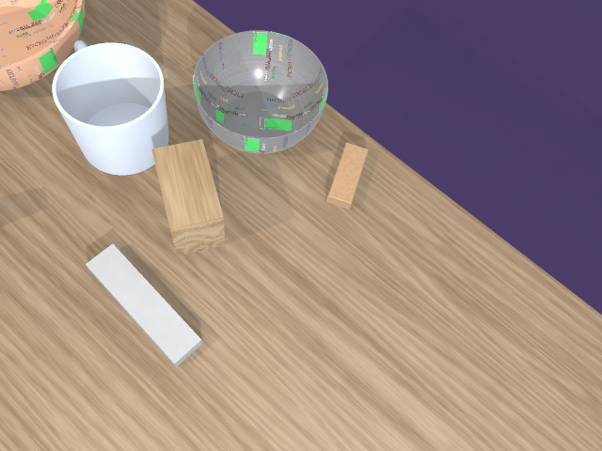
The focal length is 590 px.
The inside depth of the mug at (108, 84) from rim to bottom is 0.080 metres.
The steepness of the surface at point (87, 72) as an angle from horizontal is 87 deg.
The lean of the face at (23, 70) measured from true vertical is 7 deg.
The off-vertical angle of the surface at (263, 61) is 28 deg.
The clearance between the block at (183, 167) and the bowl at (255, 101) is 0.018 metres.
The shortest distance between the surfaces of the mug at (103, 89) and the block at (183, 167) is 0.017 metres.
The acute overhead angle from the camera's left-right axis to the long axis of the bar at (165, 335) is 45 deg.
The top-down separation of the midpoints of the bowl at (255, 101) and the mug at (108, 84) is 0.136 metres.
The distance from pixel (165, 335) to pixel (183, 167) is 0.145 metres.
